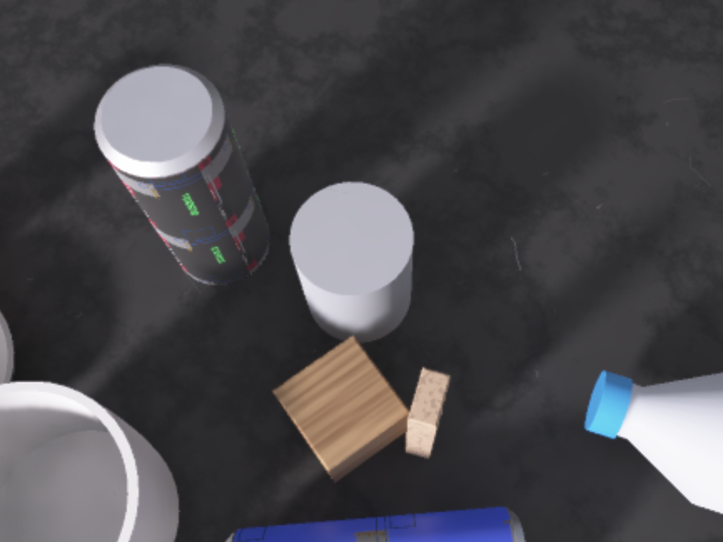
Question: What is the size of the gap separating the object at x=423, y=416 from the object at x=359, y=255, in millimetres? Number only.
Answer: 44

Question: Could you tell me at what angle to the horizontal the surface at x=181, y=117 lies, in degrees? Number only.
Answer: 0

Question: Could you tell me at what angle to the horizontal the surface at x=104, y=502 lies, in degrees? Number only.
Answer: 0

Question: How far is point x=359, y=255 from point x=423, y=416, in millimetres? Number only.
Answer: 82

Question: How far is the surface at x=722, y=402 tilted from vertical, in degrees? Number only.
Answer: 57

